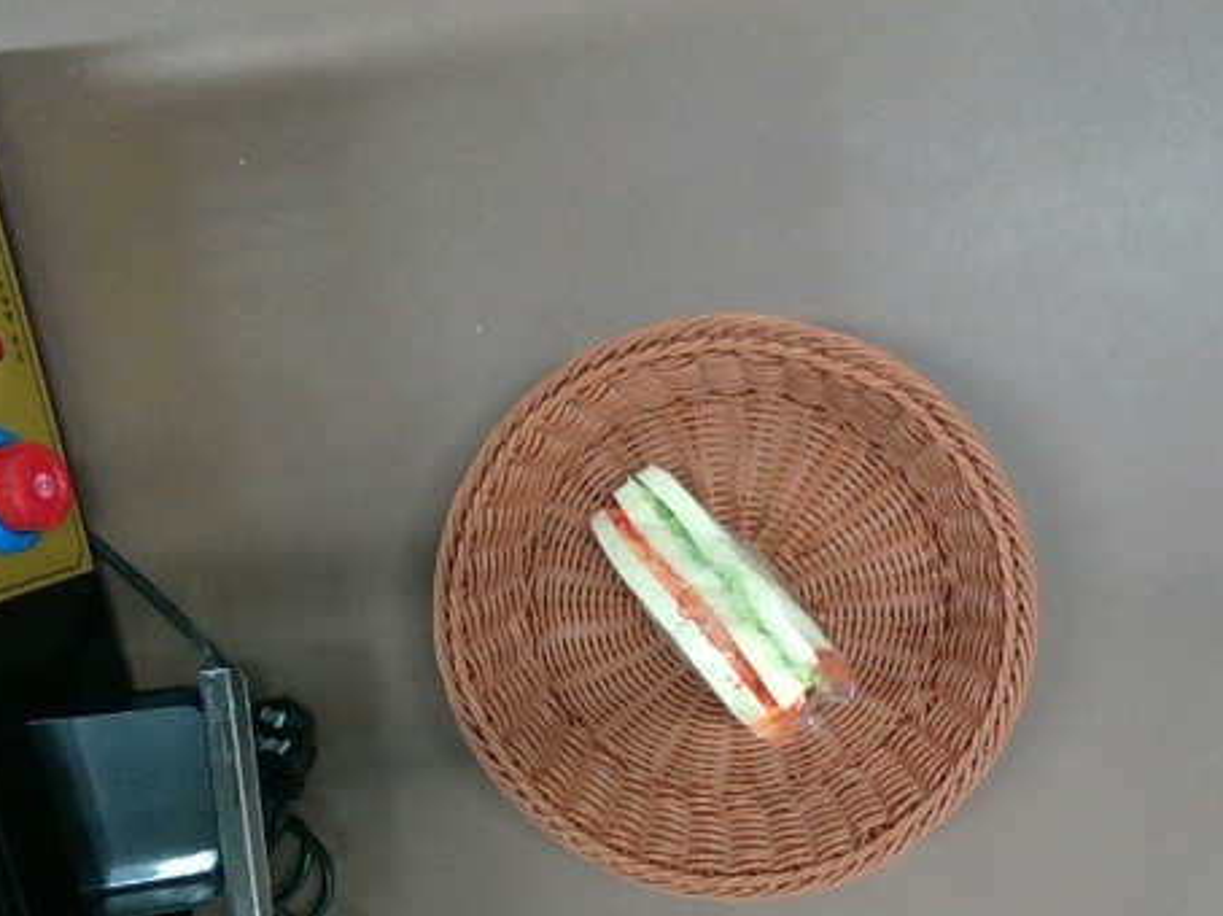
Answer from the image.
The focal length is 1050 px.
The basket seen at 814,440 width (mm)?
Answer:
I'd say 290 millimetres.
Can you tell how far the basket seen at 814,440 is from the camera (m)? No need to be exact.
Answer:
Somewhere near 0.53 metres.
